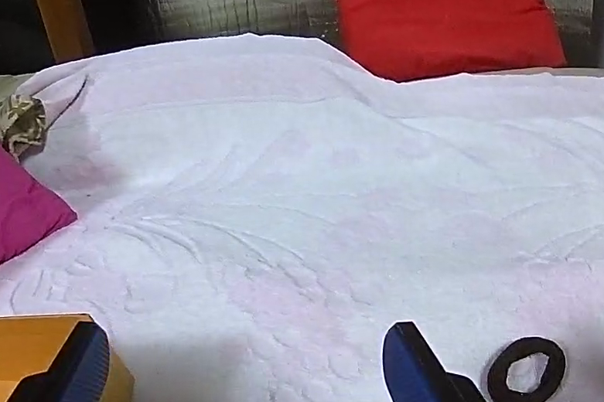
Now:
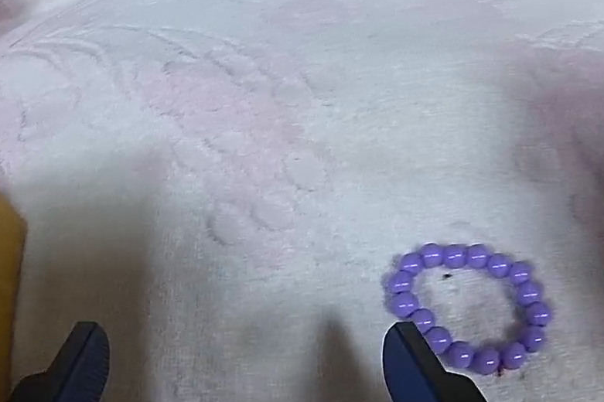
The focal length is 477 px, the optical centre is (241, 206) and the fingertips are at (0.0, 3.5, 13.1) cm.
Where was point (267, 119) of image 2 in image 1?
[320, 323]
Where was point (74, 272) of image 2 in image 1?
out of view
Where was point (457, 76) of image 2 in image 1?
[464, 294]
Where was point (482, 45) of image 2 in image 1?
[488, 265]
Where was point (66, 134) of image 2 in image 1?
[166, 314]
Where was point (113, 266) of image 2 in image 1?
out of view
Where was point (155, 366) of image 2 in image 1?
out of view
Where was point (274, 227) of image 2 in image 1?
out of view
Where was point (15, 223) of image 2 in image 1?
[126, 378]
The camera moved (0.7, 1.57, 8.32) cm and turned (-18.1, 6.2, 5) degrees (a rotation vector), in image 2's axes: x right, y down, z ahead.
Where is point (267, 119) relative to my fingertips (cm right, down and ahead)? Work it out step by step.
Match in image 1: (320, 323)
Lens distortion: too large to triangulate
Depth ~ 21.1 cm
Right of the camera = (x - centre x) * depth / focal length = (267 - 241) * 21.1 / 477 = 1.2 cm
Down from the camera = (y - centre y) * depth / focal length = (119 - 206) * 21.1 / 477 = -3.8 cm
Offset = (right, down, depth) - fingertips = (1.2, -3.8, 21.1) - (0.0, 3.5, 13.1) = (1.2, -7.3, 8.0) cm
Would the fingertips close on that exact spot? no
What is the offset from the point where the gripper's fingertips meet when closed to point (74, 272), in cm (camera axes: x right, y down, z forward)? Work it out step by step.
Match in image 1: out of view, so can't triangulate
Depth ~ 17.9 cm
Right of the camera ~ -6.6 cm
Down from the camera ~ 2.6 cm
Offset = (right, down, depth) - fingertips = (-6.6, 2.6, 17.9) - (0.0, 3.5, 13.1) = (-6.6, -0.9, 4.8) cm
Would the fingertips close on that exact spot? no
